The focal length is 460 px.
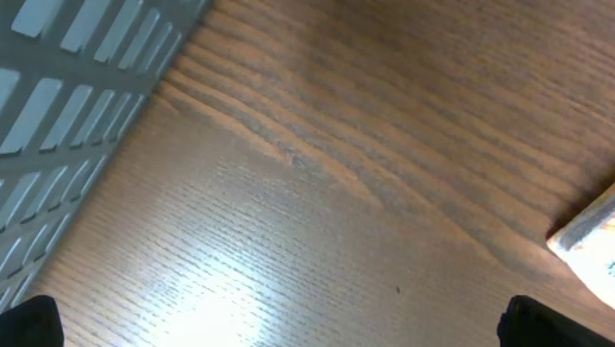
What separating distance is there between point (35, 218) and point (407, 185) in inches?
7.94

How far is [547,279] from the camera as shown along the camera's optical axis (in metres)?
0.275

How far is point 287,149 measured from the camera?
27.4 cm

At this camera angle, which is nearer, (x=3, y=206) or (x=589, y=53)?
(x=3, y=206)

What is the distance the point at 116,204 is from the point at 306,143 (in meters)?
0.125

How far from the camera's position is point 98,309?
0.924ft

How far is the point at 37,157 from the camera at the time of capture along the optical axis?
0.174m

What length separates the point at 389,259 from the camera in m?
0.276

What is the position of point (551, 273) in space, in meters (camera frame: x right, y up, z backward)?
(0.142, -0.058, -0.275)

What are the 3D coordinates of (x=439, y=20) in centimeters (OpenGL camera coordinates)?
(7.7, 9.0, -26.9)

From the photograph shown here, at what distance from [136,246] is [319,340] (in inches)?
5.01

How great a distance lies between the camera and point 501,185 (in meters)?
0.273

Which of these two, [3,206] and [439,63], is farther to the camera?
[439,63]

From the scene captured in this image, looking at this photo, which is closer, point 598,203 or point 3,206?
point 3,206

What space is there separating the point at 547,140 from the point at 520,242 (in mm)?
61

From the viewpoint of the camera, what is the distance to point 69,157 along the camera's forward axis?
20.7 centimetres

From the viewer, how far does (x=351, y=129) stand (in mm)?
273

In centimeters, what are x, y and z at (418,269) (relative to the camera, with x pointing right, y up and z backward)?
(6.5, -5.7, -27.6)

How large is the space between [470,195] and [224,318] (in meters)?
0.166

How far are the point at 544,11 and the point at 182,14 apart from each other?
0.206m

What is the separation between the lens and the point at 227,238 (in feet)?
0.911
